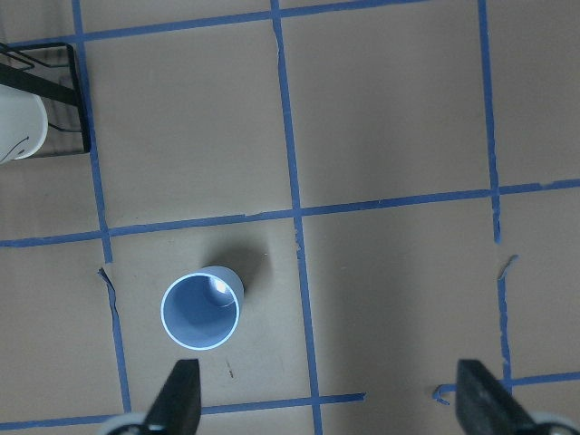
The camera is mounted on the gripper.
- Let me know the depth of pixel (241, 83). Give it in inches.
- 20.0 inches
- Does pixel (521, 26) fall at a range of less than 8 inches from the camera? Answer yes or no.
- No
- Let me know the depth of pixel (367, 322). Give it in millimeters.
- 524 millimeters
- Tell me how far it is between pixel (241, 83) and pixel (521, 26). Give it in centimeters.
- 34.0 centimeters
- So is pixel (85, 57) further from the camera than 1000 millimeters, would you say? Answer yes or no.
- No
